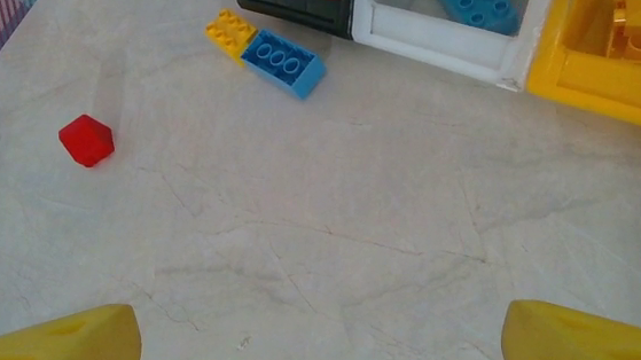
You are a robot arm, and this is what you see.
Prompt: Sweeping the blue brick at x=283, y=64 farther from the single red brick at x=86, y=140: fingers go on which side of the blue brick at x=283, y=64, right or left, in the camera view? Return JSON.
Response: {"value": "left"}

Prompt: Seen from behind a backlit sign showing this photo, does the single red brick at x=86, y=140 appear to the left or right of the blue brick at x=283, y=64? Return JSON.
Response: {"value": "right"}

Prompt: Coming at the yellow brick at x=229, y=31 from the side opposite the gripper: is that from the right or left in the image? Return JSON.
Response: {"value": "left"}

